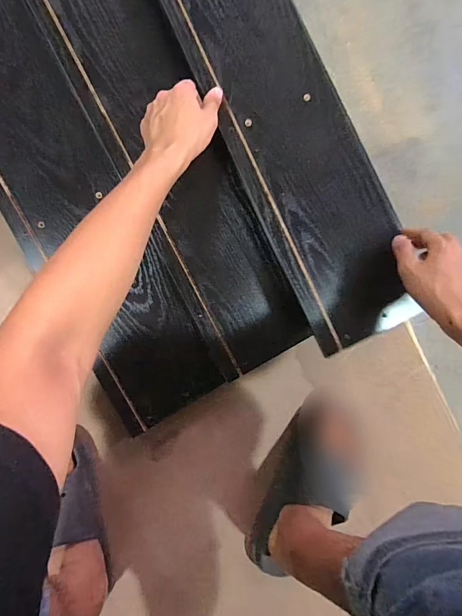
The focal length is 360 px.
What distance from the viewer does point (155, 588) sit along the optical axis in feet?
2.035

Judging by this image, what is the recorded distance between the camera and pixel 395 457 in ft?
2.108

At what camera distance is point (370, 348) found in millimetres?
645

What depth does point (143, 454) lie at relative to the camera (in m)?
0.580

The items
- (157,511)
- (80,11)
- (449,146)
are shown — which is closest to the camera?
(80,11)

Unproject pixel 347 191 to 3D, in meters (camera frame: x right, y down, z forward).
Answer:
(0.162, -0.168, 0.506)

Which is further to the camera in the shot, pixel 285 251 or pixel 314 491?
pixel 314 491

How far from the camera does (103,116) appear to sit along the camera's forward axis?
48.4 cm

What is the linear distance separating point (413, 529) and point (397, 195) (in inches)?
23.40

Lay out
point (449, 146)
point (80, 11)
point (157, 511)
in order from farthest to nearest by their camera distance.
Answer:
point (449, 146), point (157, 511), point (80, 11)

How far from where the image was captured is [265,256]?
1.831 ft

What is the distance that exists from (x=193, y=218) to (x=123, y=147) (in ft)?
0.476

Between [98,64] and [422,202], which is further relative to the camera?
[422,202]

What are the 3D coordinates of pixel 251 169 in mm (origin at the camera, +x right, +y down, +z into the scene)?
(27, -196, 487)

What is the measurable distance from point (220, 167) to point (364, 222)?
22.2cm

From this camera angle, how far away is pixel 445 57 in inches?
27.83

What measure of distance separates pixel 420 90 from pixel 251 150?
47.9 cm

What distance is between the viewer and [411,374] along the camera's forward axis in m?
0.658

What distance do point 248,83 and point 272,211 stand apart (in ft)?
0.597

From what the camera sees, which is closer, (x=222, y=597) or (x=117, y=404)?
(x=117, y=404)

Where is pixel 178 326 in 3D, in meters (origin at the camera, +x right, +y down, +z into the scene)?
(-0.081, 0.025, 0.552)

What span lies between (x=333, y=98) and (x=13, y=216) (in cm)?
48.8

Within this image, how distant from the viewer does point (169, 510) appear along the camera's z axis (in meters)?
0.610
